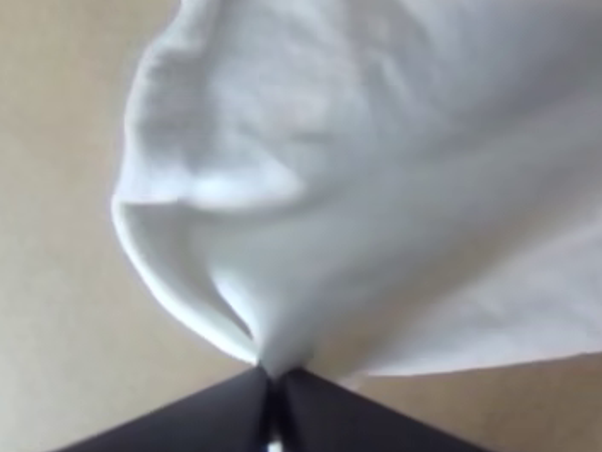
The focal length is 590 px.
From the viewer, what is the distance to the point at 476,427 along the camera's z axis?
15.8 centimetres

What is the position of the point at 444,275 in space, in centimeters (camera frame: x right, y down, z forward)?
(3.6, 1.2, 14.3)

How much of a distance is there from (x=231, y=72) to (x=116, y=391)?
8.3 cm

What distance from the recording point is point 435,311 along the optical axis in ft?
0.479

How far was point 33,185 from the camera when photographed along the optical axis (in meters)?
0.124

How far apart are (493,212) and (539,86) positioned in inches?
1.32

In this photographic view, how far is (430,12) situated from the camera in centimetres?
12.6

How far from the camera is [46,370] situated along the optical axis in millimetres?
135

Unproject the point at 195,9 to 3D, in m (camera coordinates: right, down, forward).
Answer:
(-0.023, -0.047, 0.120)

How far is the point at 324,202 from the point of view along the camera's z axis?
0.438 feet

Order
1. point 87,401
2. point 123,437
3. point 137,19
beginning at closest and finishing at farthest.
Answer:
point 123,437
point 137,19
point 87,401

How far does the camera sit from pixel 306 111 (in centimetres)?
12.8

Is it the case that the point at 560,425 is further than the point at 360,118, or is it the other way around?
the point at 560,425

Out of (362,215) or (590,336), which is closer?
(362,215)

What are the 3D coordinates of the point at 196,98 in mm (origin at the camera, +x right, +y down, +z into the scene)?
(-23, -28, 125)

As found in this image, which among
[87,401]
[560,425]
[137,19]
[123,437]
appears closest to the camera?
[123,437]

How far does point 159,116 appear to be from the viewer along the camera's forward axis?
0.125 m

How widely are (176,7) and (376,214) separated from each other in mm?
65

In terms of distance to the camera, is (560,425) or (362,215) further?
(560,425)

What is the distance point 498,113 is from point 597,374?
88 millimetres

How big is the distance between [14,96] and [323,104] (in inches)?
2.74

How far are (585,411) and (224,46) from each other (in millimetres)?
149

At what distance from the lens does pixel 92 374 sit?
0.137 metres
